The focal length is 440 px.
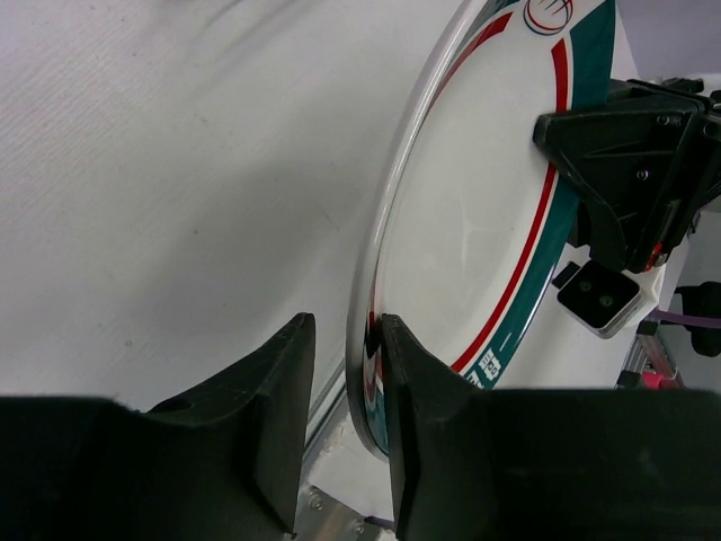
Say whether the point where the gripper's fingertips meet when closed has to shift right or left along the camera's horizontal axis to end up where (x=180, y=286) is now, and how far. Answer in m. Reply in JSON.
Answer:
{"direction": "left", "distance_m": 0.121}

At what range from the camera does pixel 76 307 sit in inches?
10.44

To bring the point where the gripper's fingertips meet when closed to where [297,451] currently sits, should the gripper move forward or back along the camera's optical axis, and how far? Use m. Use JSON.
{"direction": "back", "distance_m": 0.038}

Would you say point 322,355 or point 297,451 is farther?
point 322,355

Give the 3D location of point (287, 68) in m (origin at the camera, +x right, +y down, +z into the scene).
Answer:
(-0.060, -0.164, 0.346)

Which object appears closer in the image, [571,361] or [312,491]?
[312,491]

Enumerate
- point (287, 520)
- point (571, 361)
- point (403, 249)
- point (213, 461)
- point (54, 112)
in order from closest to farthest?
point (213, 461) → point (287, 520) → point (403, 249) → point (54, 112) → point (571, 361)

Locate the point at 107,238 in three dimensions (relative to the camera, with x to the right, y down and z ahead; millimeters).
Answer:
(-161, -24, 274)

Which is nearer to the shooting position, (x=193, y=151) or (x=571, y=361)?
(x=193, y=151)

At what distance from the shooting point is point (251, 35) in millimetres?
327

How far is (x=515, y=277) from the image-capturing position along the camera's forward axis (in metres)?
0.24

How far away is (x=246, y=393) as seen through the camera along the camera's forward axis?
82 mm

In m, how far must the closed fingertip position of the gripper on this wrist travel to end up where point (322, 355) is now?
0.24

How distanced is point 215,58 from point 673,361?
0.97 meters

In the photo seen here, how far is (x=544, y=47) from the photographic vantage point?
0.586 ft

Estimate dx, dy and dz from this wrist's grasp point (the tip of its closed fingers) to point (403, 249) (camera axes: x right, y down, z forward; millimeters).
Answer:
(22, -27, 27)

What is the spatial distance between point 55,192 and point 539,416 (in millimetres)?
302

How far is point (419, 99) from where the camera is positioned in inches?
4.78

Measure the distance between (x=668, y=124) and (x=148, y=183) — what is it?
0.30 m

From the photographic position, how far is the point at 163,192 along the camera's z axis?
293 millimetres

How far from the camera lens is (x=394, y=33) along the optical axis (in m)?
0.41

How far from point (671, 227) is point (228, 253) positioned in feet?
0.94

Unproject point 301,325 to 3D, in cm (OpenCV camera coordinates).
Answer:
(-1.8, 1.4, 12.9)

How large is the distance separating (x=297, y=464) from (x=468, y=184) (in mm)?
136

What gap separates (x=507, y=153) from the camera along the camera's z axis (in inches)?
8.03

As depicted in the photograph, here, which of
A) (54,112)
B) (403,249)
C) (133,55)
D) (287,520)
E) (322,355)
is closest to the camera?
(287,520)

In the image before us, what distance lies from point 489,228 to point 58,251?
24.7 cm
